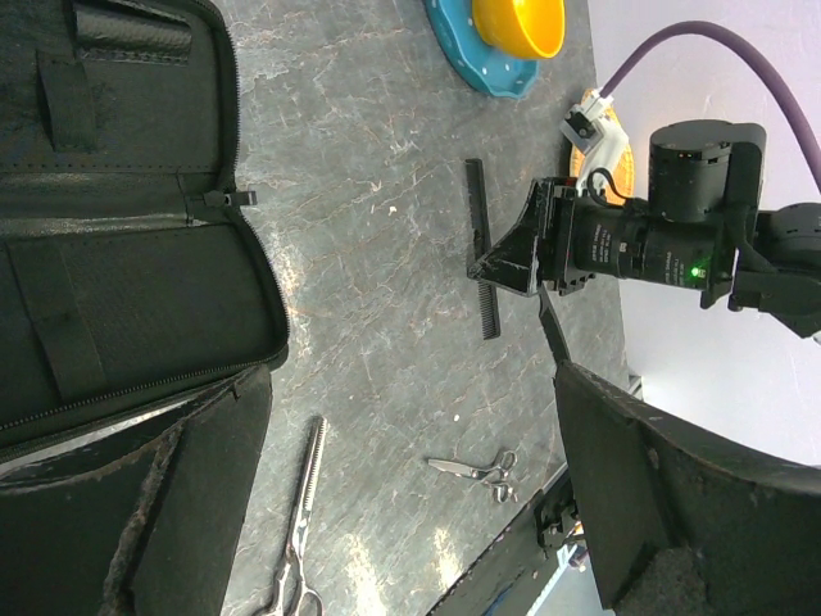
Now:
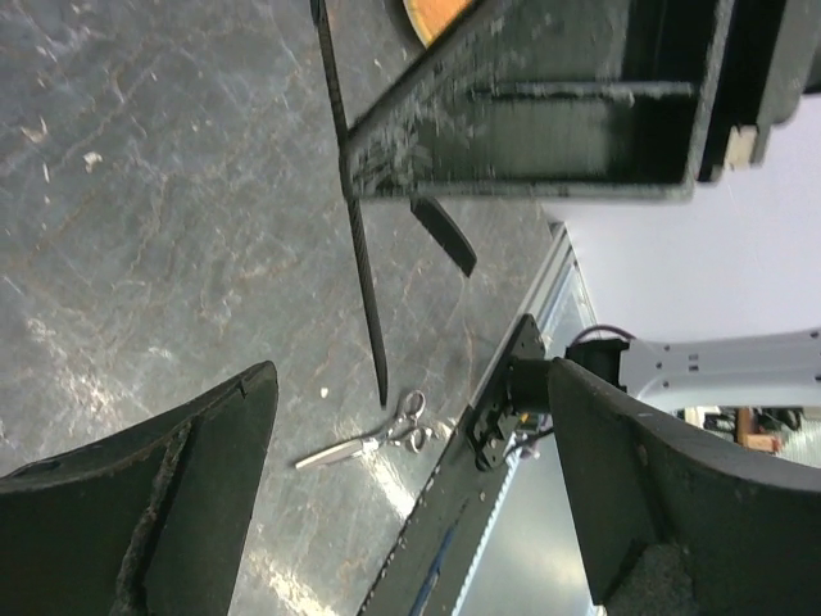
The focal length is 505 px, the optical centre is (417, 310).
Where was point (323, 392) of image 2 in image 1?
[456, 417]
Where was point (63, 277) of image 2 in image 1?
[360, 268]
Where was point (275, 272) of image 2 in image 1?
[453, 318]
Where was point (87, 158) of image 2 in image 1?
[391, 208]
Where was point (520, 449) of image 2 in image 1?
[569, 554]
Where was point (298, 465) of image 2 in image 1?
[429, 461]
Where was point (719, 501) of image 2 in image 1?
on the gripper
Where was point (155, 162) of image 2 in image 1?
[417, 223]
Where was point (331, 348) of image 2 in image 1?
[469, 388]
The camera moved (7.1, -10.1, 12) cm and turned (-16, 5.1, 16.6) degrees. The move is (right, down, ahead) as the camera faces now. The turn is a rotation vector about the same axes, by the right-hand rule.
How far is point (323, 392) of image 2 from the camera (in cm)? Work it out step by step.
In image 1: (456, 417)
Lens distortion: small
Corrected for the turn = (456, 417) rotated by (16, -5.1, -16.6) degrees = (419, 267)
Disparity in y = 267 - 392 = -125 px
Pixels from centre = 267 - 310 = -43 px
Depth = (focal length × move down - pixels from centre × move ahead) / disparity = (505 × (-10.1) - (-43) × 12) / (-125) = (-5100.5 - (-516)) / (-125) = -4584.5 / (-125) = 36.7 cm
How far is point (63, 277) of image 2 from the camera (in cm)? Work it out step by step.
In image 1: (360, 268)
Lens distortion: small
Corrected for the turn = (360, 268) rotated by (16, -5.1, -16.6) degrees = (278, 146)
Disparity in x = 278 - 63 = 215 px
Pixels from centre = 278 - 417 = -139 px
Depth = (focal length × move right - pixels from centre × move ahead) / disparity = (505 × 7.1 - (-139) × 12) / 215 = (3585.5 - (-1668)) / 215 = 5253.5 / 215 = 24.4 cm
